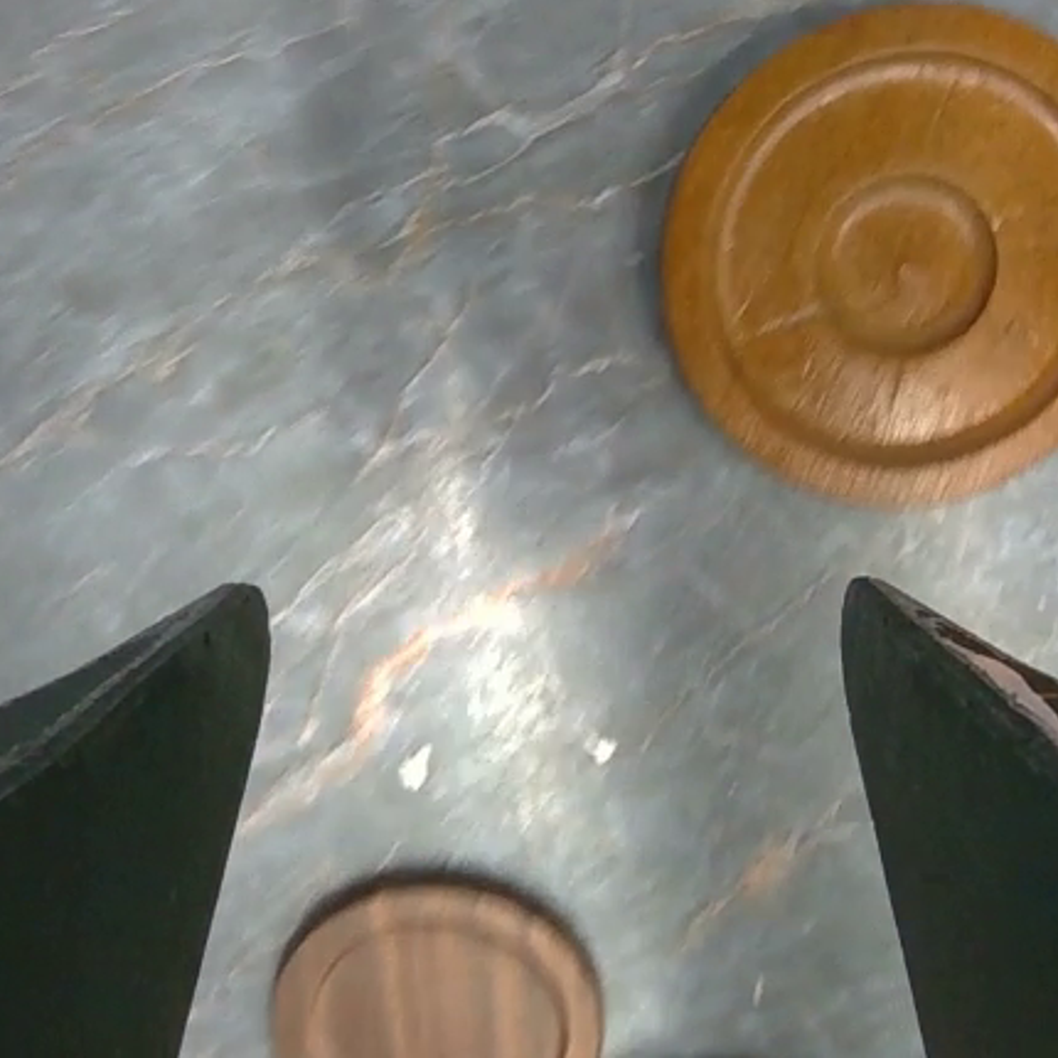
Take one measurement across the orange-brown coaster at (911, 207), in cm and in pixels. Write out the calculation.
Real span: about 10.7 cm
Edge pixels: (909, 6), (909, 500)
Apparent span = 500 - 6 = 494 px
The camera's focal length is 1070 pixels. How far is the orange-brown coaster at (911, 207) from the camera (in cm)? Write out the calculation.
Depth = focal length * real span / apparent span = 1070 * 10.7 / 494 = 23.2 cm
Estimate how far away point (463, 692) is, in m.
0.268
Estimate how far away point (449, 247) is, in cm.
24.1
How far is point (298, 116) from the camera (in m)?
0.234
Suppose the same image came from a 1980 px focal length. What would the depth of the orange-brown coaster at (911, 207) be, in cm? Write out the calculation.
Depth = focal length * real span / apparent span = 1980 * 10.7 / 494 = 42.9 cm
